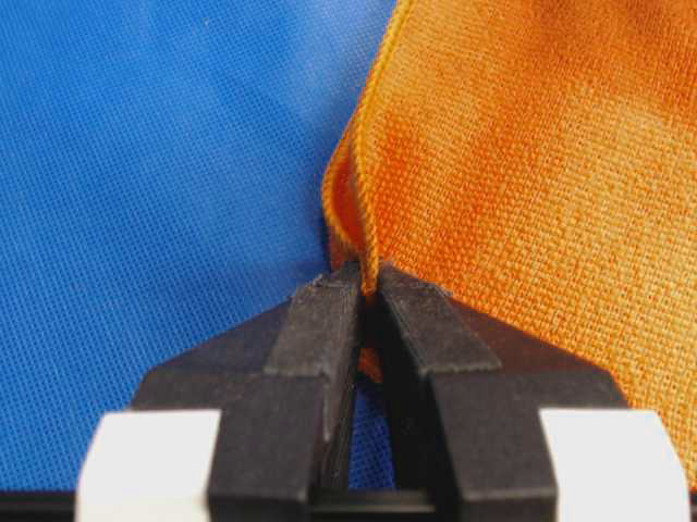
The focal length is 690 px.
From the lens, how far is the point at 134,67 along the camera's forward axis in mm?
190

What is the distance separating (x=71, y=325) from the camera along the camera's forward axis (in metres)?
0.164

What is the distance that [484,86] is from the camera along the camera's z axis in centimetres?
18.1

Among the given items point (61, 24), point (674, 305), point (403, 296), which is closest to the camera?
point (403, 296)

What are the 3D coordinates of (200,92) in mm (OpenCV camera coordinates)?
(-36, -44, 185)

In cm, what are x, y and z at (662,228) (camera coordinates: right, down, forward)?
(8.0, -0.7, 16.9)

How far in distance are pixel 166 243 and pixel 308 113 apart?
1.95 inches

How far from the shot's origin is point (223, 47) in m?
0.190

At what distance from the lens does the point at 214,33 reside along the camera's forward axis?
0.630ft

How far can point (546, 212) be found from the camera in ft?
0.559

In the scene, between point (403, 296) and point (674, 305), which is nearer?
point (403, 296)

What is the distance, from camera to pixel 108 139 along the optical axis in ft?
0.599

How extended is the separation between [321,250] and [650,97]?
94 millimetres

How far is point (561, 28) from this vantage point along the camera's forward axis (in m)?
0.183

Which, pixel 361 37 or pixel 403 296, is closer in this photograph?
pixel 403 296

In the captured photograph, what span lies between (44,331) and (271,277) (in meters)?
0.055

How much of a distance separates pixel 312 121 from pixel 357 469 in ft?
0.287

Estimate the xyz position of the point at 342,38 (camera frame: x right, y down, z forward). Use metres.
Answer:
(0.002, -0.059, 0.187)

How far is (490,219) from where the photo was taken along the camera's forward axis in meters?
0.170

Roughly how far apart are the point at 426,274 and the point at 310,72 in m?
0.063

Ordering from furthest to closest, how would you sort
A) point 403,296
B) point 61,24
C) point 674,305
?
point 61,24 > point 674,305 > point 403,296
